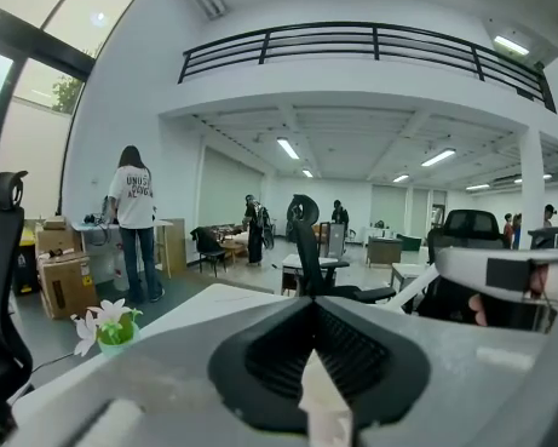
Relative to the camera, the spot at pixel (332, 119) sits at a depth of 246.7 cm.
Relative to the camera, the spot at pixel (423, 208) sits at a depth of 378.5 cm.
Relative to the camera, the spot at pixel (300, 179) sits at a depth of 468.8 cm.
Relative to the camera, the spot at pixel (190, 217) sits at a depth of 342.9 cm.
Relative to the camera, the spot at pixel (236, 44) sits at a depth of 199.2 cm.
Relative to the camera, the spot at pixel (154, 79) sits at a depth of 201.9 cm.
